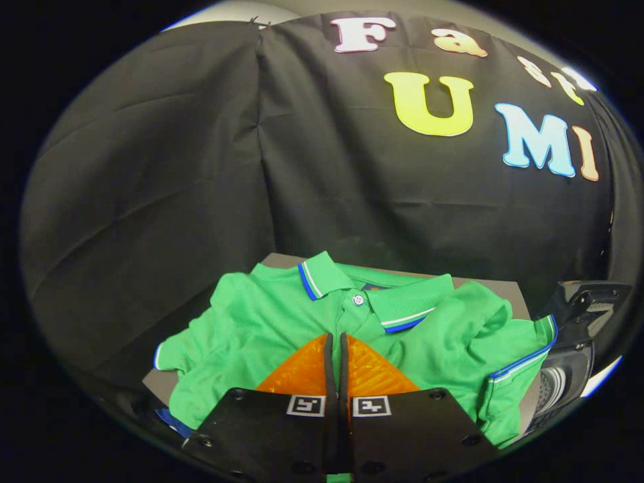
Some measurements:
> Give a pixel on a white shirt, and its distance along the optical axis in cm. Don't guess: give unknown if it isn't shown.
unknown
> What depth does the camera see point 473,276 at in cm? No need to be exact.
73 centimetres.
